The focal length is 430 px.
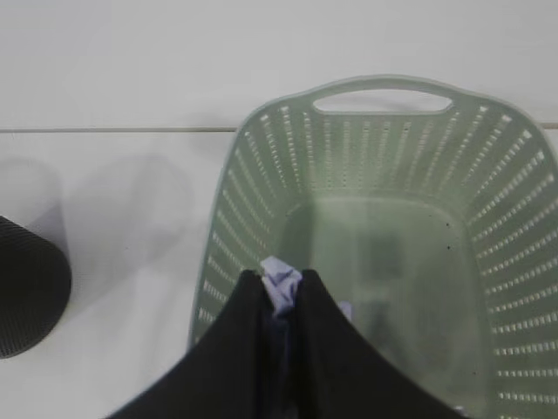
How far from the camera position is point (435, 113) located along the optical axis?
0.706 feet

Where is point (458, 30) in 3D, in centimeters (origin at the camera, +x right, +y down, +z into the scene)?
(13.5, -12.3, 32.9)

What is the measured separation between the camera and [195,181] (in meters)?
0.30

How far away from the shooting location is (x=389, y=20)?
1.119 ft

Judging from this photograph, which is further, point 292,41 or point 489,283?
point 292,41

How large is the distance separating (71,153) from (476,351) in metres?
0.30

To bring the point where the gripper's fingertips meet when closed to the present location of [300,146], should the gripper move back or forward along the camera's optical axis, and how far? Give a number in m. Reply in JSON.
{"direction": "forward", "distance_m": 0.127}

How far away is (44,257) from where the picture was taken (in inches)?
10.37

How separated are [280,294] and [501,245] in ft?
0.57

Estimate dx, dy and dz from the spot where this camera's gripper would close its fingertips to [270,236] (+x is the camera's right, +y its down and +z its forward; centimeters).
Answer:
(-0.5, 0.2, 14.8)

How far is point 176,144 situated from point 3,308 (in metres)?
0.15

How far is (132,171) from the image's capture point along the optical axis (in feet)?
1.02

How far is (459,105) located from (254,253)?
0.14 metres

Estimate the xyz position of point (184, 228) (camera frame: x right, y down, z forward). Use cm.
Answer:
(-6.5, 2.4, 28.9)

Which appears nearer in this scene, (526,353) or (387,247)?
(526,353)

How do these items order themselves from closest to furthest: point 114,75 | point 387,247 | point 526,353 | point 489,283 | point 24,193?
point 526,353
point 489,283
point 387,247
point 24,193
point 114,75

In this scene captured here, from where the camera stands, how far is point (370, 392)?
65 mm

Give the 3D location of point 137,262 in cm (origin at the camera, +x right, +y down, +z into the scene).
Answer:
(-9.4, 4.6, 28.3)

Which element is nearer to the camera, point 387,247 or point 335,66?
point 387,247

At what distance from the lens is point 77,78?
35.4cm

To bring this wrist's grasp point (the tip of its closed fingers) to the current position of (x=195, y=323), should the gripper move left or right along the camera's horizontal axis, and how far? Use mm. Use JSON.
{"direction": "left", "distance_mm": 33}

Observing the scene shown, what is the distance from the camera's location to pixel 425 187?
0.869 ft

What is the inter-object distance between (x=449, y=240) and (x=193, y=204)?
16.8cm

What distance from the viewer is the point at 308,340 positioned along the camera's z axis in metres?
0.08

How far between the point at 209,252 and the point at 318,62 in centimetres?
20.2

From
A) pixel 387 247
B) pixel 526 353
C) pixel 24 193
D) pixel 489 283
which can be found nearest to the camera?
pixel 526 353

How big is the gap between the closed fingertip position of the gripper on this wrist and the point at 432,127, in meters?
0.14
